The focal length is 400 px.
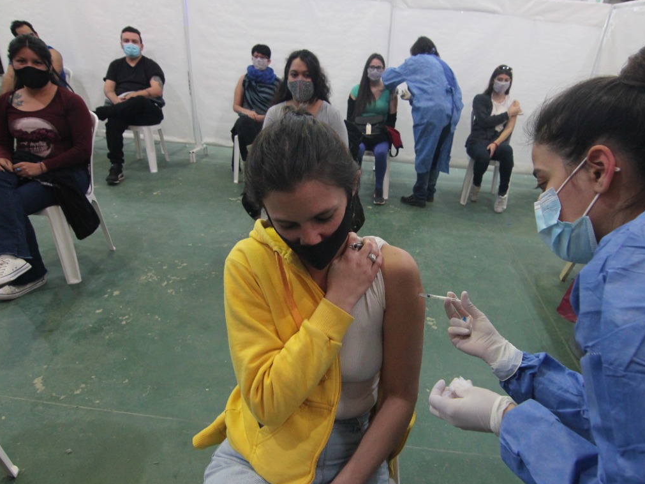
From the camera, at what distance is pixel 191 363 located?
6.31 ft

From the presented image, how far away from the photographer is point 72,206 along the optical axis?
242 centimetres

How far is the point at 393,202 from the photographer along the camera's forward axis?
399 cm

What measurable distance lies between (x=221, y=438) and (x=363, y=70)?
12.5 ft

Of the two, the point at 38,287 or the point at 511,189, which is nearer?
the point at 38,287

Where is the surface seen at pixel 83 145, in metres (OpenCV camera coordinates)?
(-1.43, -0.58, 2.50)

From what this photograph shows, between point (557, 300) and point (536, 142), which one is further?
point (557, 300)

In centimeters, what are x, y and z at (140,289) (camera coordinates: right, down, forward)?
(-109, 28, 247)

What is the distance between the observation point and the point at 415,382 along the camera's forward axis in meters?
0.99

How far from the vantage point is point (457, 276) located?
268cm

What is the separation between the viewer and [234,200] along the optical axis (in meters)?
3.86

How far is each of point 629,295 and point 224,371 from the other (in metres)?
1.70

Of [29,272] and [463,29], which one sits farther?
[463,29]

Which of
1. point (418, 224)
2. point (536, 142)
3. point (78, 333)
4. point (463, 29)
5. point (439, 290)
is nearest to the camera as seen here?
point (536, 142)

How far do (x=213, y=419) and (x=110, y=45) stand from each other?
4.88m

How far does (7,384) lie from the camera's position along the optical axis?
1.81m

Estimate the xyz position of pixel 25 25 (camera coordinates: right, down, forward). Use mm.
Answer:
(-3171, -2329, 4506)

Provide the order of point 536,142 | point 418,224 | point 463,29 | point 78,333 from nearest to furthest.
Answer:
point 536,142, point 78,333, point 418,224, point 463,29

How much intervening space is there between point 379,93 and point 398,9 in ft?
3.48

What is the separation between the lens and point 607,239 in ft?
1.95

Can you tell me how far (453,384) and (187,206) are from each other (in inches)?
122

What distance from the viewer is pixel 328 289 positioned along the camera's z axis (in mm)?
867

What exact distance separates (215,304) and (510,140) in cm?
379
